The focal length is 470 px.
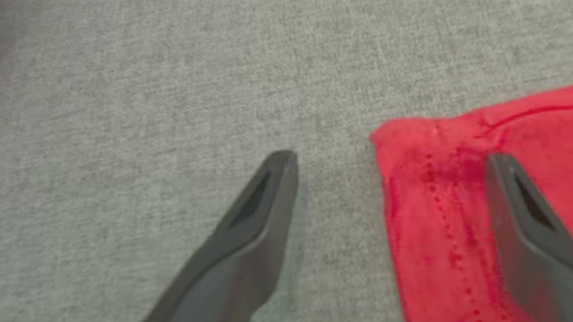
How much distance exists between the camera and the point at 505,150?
0.098 metres

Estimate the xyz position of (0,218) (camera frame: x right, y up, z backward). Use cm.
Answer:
(-7.5, -1.5, -13.8)

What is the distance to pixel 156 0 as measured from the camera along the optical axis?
0.159 m

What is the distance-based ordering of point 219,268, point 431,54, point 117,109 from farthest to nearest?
point 117,109, point 431,54, point 219,268

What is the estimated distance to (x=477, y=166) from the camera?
10.0 centimetres

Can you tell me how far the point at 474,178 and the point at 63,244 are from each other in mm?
101

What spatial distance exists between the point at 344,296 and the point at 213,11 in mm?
96

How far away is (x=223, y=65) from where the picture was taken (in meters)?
0.137

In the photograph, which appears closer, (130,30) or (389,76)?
(389,76)

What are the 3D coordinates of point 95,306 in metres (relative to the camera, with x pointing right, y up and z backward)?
(-0.043, -0.033, -0.117)

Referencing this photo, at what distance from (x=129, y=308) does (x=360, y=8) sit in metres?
0.097

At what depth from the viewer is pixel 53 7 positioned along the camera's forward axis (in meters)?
0.174

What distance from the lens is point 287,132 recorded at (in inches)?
4.72

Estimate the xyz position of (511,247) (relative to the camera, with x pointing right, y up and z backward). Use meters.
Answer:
(0.040, -0.016, -0.080)

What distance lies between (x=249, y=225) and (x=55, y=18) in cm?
12.4

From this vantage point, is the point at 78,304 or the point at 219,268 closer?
the point at 219,268

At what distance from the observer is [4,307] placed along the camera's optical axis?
125 millimetres

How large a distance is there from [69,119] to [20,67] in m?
0.034

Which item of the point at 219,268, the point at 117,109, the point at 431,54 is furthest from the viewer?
the point at 117,109

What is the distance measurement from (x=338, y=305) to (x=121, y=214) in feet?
0.198

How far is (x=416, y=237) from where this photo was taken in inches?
3.83

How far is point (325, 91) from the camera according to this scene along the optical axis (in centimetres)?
12.2

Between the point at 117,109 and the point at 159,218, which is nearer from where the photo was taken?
the point at 159,218
